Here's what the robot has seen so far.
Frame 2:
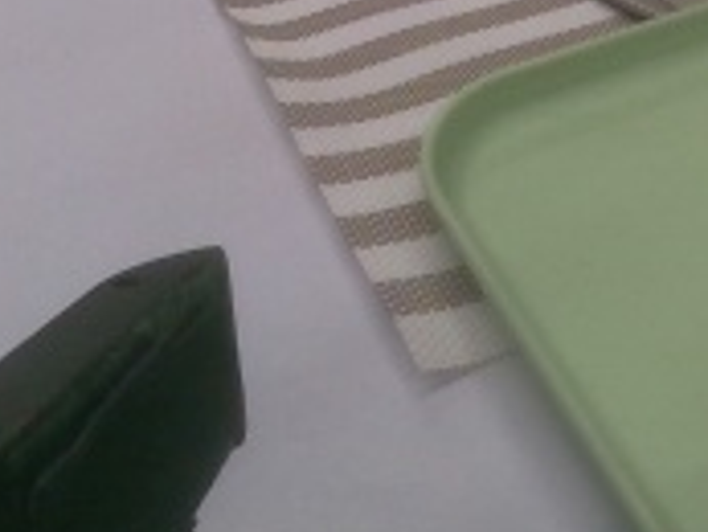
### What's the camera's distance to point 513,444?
167mm.

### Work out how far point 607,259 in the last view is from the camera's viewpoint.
189mm.

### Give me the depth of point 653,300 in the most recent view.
180mm.

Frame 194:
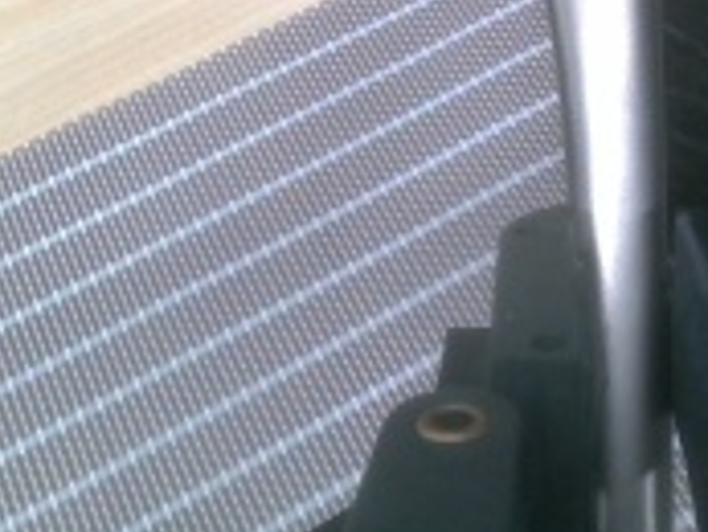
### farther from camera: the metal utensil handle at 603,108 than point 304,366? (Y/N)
N.

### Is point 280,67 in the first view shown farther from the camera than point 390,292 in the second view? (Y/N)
Y.

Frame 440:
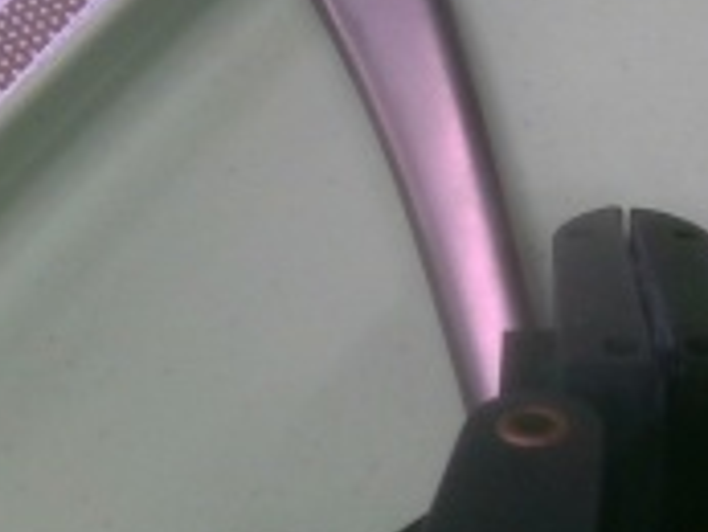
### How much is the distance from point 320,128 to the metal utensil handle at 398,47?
16mm.

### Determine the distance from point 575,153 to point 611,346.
48mm.

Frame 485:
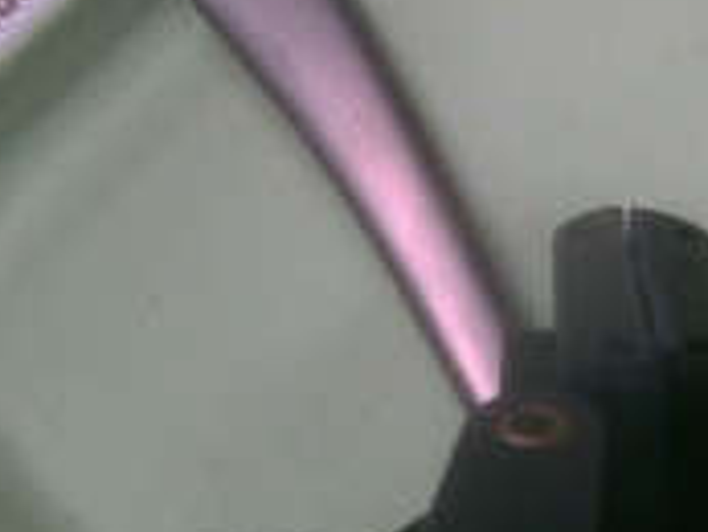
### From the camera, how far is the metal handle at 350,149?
121mm.

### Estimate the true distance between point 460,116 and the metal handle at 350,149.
16mm.

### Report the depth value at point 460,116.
121mm.

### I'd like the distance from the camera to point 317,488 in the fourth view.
118mm.

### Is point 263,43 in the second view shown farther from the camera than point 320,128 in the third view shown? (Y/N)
Y.

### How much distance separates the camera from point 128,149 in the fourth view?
132mm.

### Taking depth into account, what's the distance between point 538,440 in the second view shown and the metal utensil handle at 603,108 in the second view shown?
39mm.

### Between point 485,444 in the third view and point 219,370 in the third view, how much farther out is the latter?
55mm.

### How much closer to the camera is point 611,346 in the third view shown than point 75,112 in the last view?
57mm.

